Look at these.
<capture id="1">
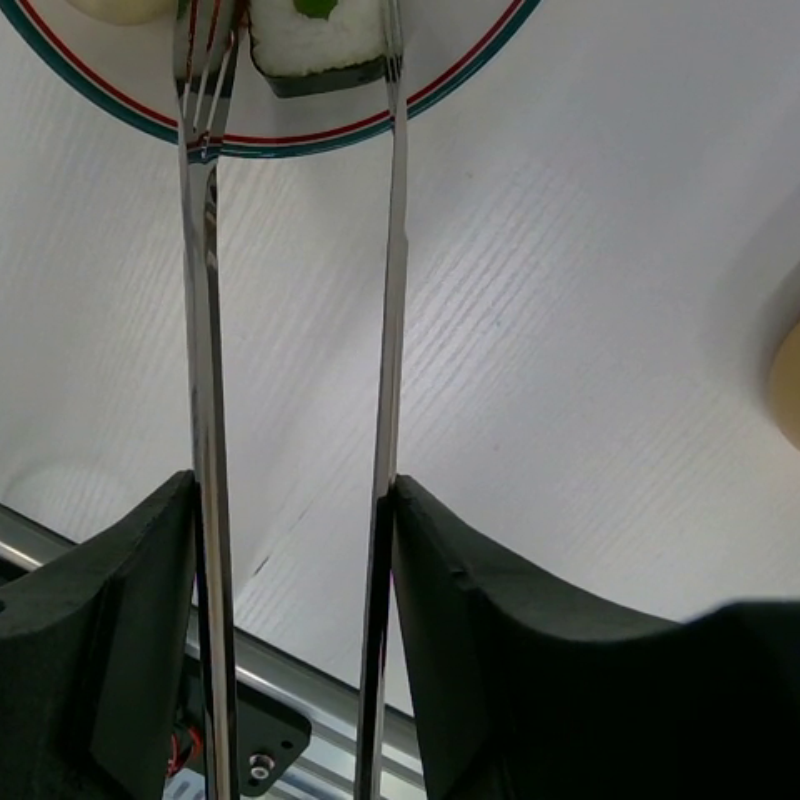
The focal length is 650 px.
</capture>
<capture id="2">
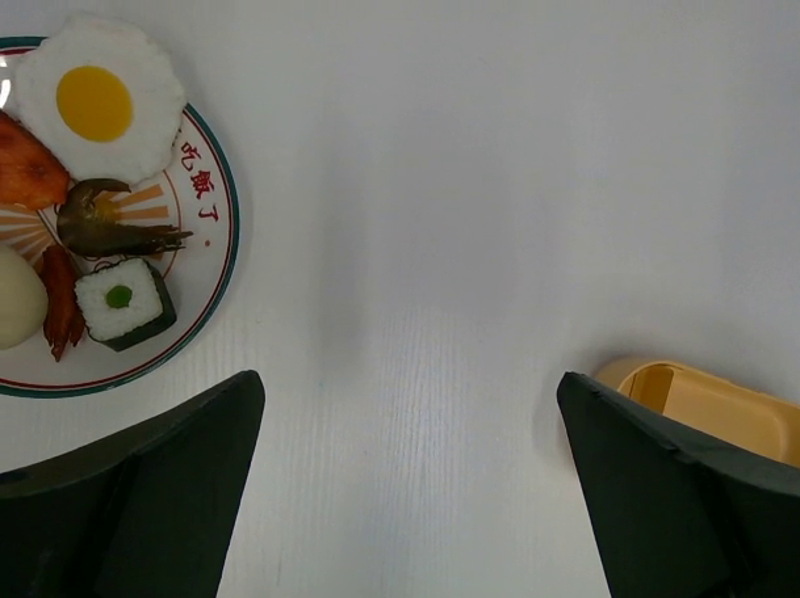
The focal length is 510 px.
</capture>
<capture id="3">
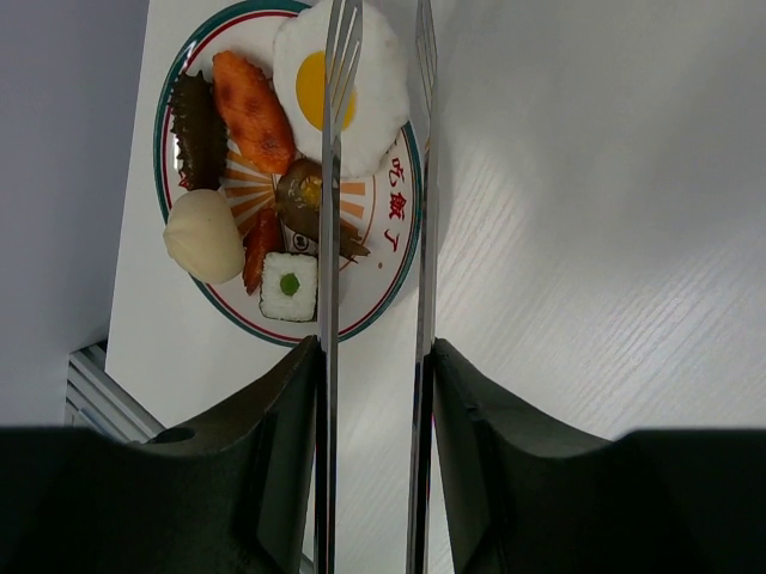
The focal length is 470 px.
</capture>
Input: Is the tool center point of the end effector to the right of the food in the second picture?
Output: yes
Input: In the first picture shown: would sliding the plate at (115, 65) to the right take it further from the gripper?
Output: no
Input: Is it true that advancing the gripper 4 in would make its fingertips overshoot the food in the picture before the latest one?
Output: no
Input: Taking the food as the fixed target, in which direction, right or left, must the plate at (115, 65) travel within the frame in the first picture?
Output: right
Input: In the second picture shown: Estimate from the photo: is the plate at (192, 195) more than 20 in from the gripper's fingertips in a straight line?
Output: no
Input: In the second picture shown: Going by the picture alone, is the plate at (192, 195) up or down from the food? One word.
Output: down
